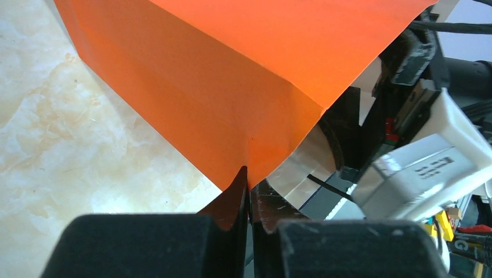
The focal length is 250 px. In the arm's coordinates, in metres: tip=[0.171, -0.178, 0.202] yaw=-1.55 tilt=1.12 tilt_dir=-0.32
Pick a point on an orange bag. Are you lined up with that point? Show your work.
Orange bag: pixel (231, 70)
Going straight down, the gripper lands at: (161, 172)
Error right in the image ~ -0.035 m, ignoring height (the point only appears right of the landing spot because of the viewpoint)
Error up in the image ~ 0.042 m
Image right, in the arm's axes = (cos(yaw), sin(yaw)) = (cos(-1.55), sin(-1.55)) = (0.021, -1.000)
Image up, in the arm's axes = (-sin(yaw), cos(yaw)) = (1.000, 0.021)
Move = error right * image right + error up * image up = -0.035 * (0.021, -1.000) + 0.042 * (1.000, 0.021) = (0.041, 0.036) m
New position = tip + move = (0.171, -0.178) + (0.041, 0.036) = (0.212, -0.142) m
Distance to move = sqrt(0.041**2 + 0.036**2) = 0.055 m
Lined up (within 0.02 m)? 0.055 >= 0.02, so no
